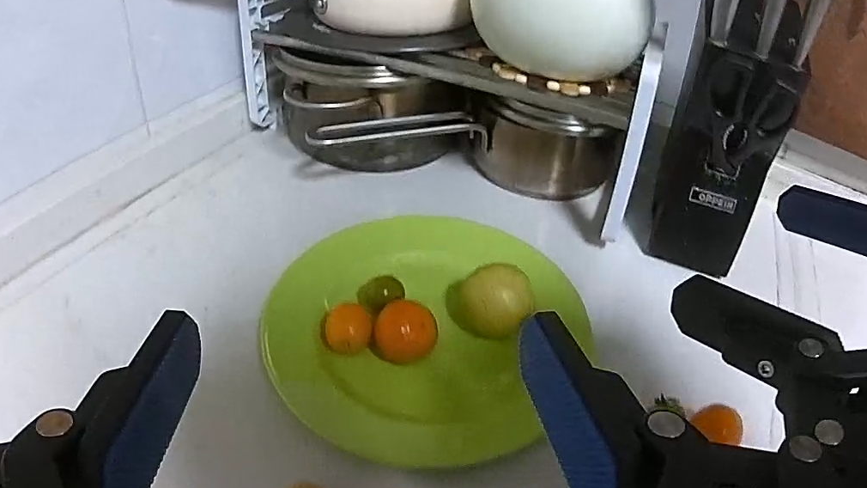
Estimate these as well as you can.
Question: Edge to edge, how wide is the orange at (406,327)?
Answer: 39 mm, roughly.

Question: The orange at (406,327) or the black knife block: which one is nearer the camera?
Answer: The orange, it seems.

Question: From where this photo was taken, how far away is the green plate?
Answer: I'd say 298 mm.

